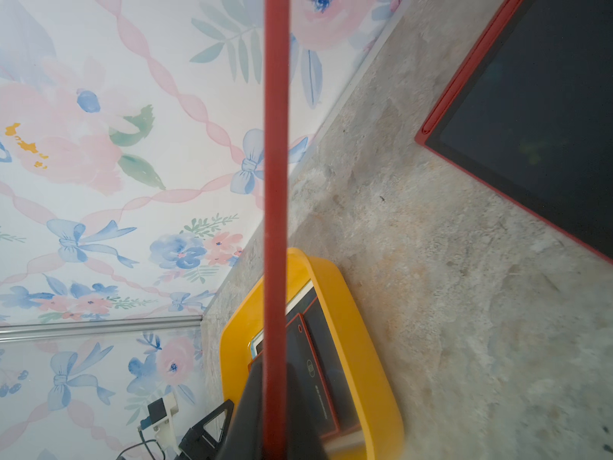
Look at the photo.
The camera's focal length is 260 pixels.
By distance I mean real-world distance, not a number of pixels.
the spot at pixel 247,119–the spot at pixel 418,163 distance: 275 millimeters
the spot at pixel 186,77 depth estimate: 357 millimeters
depth reading for the spot at pixel 247,119: 422 millimeters
sensor-to-spot at pixel 48,35 distance: 278 millimeters
depth of the spot at pixel 502,272: 227 millimeters
distance camera to the spot at pixel 442,98: 278 millimeters
the spot at pixel 143,33 depth: 308 millimeters
the spot at pixel 418,163 observed depth: 294 millimeters
